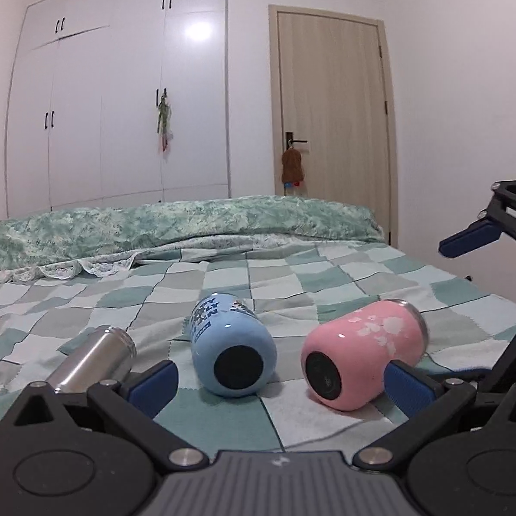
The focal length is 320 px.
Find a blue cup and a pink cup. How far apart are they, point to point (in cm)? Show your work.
Blue cup: pixel (232, 345), depth ≈ 27.8 cm
Pink cup: pixel (360, 354), depth ≈ 24.9 cm
Difference in the image plane ≈ 10.6 cm
Depth difference = 27.8 − 24.9 = 2.9 cm
Distance = √(difference in the image plane² + depth difference²) = √(10.6² + 2.9²) = 11.0 cm
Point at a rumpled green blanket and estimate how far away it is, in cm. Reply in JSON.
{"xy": [162, 228], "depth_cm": 90.8}
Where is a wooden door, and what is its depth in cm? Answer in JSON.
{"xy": [331, 124], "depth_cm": 204.5}
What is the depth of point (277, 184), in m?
2.078
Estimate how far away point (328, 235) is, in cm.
97.7
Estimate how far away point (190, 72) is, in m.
1.757
